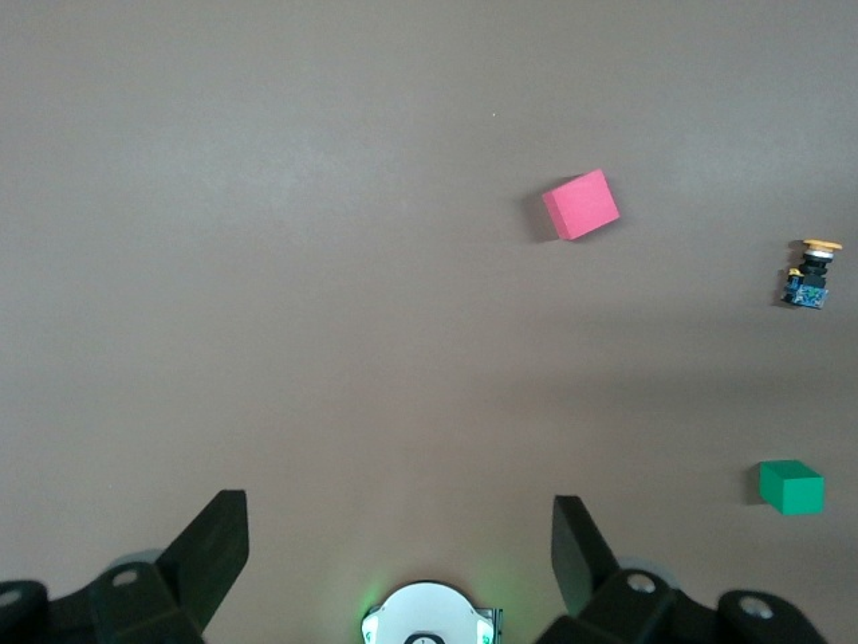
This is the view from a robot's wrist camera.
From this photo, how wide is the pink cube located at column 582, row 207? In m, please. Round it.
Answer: 0.07 m
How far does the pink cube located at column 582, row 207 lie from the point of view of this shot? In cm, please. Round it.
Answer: 58 cm
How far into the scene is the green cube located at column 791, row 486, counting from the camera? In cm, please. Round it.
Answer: 65 cm
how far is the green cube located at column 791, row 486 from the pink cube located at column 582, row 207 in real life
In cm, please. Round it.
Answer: 44 cm
